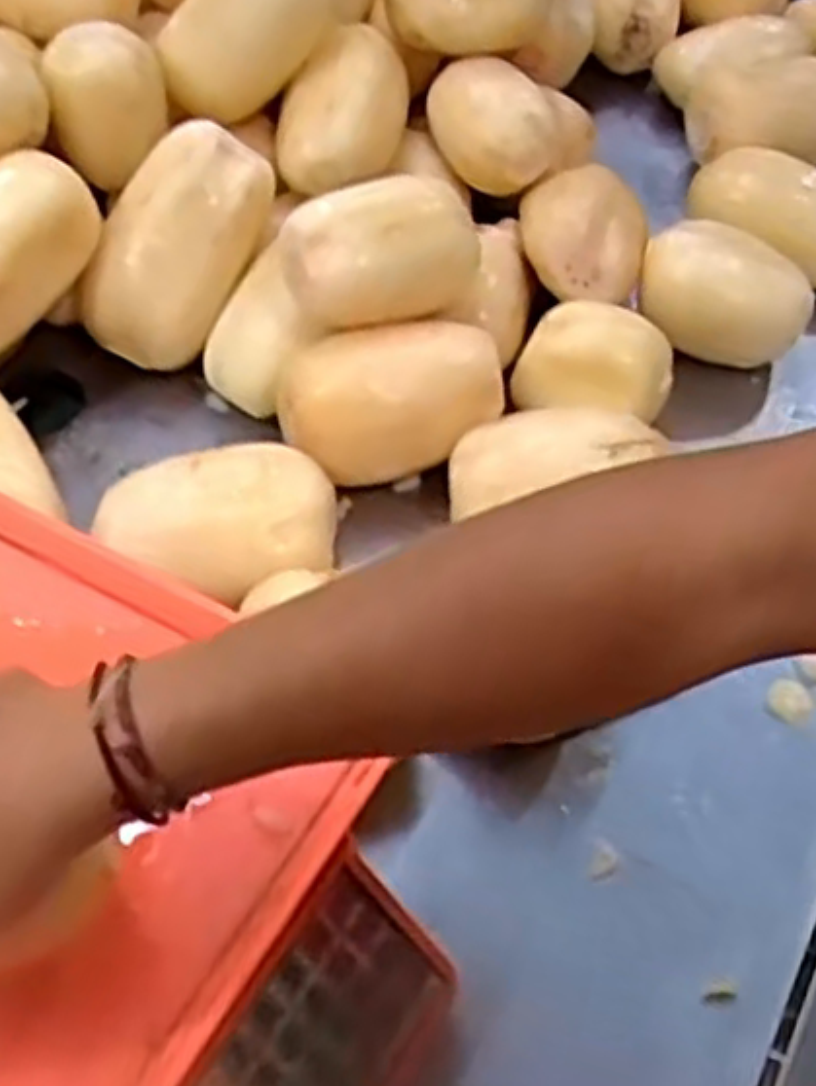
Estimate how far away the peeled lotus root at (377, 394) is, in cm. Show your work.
Edge pixels: (277, 405), (504, 405)
Actual size ≈ 13.0 cm
Apparent size = 504 - 277 = 227 px
Focal length ≈ 1240 px
Depth = focal length · actual size / apparent size = 1240 · 13.0 / 227 = 71.0 cm
